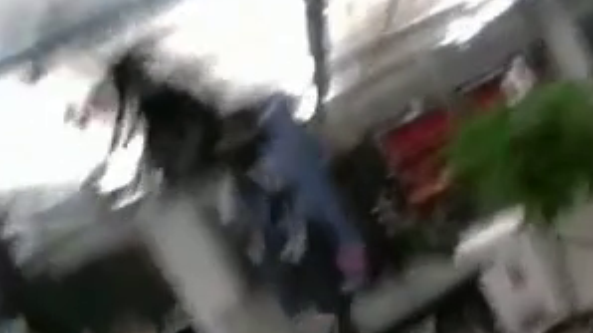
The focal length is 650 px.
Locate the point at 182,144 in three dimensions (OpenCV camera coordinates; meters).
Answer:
(-0.112, -0.020, 0.689)

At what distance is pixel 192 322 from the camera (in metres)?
2.09

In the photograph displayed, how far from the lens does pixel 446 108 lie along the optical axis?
4.69 meters

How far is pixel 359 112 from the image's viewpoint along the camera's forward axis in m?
4.76

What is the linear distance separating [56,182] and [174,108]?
3626 mm

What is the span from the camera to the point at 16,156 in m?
4.07

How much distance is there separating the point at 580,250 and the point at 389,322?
3570 mm

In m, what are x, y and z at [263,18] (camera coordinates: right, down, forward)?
(-0.181, -0.906, 4.212)

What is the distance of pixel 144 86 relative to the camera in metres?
0.72

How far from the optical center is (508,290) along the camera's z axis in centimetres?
349.1

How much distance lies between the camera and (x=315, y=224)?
38.24 inches

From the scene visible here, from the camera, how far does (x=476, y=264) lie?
4.721 ft

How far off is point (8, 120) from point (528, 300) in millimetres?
3144

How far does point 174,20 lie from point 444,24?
1.88 m

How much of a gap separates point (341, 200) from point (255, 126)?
71.7 centimetres

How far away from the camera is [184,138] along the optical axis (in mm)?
695

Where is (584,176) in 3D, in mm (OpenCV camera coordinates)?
(350, 10, 745)
